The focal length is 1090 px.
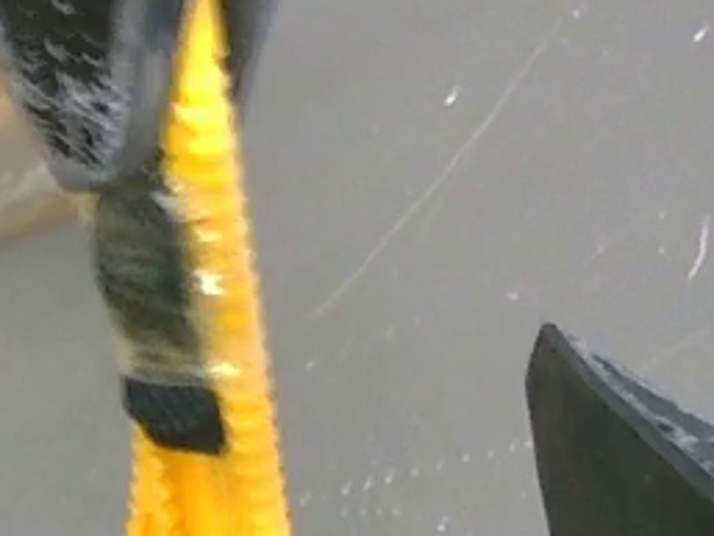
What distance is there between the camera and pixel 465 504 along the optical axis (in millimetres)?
577

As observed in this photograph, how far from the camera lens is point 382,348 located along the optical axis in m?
0.570

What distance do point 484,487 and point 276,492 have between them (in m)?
0.444

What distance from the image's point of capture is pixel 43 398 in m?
0.497

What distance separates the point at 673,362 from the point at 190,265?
0.551 m

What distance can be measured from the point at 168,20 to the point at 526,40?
543 mm

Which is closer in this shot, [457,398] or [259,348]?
[259,348]

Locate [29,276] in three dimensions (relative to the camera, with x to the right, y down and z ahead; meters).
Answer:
(-0.154, 0.004, 0.502)

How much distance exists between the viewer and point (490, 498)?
584 mm

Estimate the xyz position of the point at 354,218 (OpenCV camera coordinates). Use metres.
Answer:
(-0.002, -0.027, 0.574)

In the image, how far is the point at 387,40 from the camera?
0.598 meters

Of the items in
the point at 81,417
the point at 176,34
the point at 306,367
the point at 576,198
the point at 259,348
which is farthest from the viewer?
the point at 576,198

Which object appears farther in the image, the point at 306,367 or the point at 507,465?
the point at 507,465

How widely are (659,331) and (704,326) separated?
1.29 inches

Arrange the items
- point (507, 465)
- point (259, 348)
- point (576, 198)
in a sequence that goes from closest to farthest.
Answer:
1. point (259, 348)
2. point (507, 465)
3. point (576, 198)

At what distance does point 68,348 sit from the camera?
50.4cm

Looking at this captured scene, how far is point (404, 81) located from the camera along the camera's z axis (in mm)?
599

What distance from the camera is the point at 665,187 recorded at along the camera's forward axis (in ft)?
2.167

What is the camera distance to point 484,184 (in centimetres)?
61.0

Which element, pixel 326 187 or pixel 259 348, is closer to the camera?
pixel 259 348

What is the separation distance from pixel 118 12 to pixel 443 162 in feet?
1.616

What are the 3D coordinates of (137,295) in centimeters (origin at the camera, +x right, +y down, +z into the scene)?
(-2.9, 0.4, 14.0)

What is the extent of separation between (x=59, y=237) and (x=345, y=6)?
0.203m
